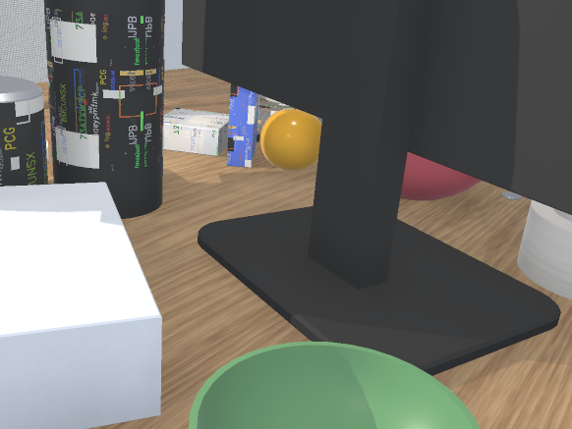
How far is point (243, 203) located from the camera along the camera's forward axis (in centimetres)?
55.8

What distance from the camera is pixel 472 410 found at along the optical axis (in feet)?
1.024

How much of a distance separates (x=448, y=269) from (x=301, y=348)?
0.629 ft

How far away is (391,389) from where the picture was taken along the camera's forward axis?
0.279 m

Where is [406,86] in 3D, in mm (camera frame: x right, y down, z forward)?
(69, -74, 364)

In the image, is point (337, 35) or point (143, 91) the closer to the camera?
point (337, 35)

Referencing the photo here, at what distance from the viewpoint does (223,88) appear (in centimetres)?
106.3

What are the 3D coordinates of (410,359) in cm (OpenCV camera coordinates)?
(6.6, 7.7, 33.2)

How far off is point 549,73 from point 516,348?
0.163 m

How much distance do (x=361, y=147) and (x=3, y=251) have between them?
20.6 cm

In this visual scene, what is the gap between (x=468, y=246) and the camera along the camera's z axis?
0.509 meters

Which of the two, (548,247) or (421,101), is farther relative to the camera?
(548,247)

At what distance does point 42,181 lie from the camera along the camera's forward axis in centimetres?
42.8

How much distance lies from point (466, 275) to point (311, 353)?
0.619 feet

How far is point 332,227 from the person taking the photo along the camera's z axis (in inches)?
16.33

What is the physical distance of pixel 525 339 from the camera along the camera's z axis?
0.376 metres
